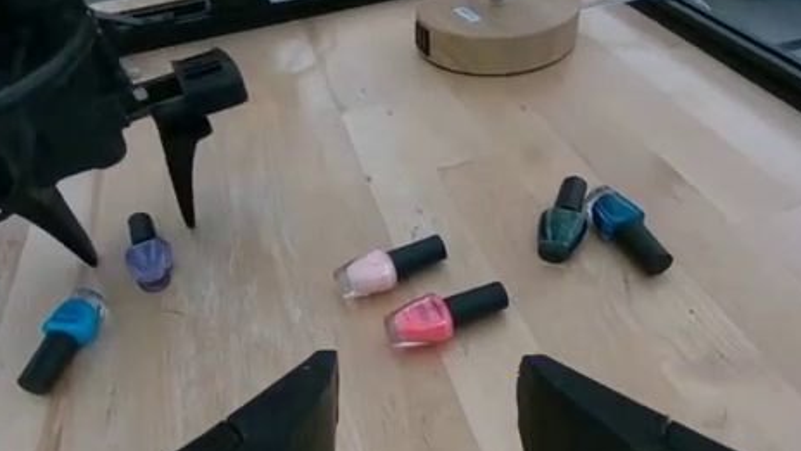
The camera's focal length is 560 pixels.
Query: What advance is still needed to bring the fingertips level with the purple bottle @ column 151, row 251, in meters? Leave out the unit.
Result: 0.214
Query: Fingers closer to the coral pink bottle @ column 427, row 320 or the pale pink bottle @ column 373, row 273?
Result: coral pink bottle
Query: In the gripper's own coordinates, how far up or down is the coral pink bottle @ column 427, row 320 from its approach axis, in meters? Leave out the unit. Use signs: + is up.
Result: -0.060
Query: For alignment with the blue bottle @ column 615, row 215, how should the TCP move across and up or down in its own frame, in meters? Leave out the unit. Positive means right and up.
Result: +0.125, -0.021
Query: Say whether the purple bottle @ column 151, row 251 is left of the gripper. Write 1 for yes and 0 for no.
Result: 1
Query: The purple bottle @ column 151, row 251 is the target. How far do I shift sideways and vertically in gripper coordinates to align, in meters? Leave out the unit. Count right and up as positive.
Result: -0.140, -0.045
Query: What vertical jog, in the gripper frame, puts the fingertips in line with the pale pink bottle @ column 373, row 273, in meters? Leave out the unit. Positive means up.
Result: -0.047
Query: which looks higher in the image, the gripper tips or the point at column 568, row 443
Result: the gripper tips
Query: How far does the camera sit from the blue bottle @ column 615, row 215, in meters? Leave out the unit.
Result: 0.309
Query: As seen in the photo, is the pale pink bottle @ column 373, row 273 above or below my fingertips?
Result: above
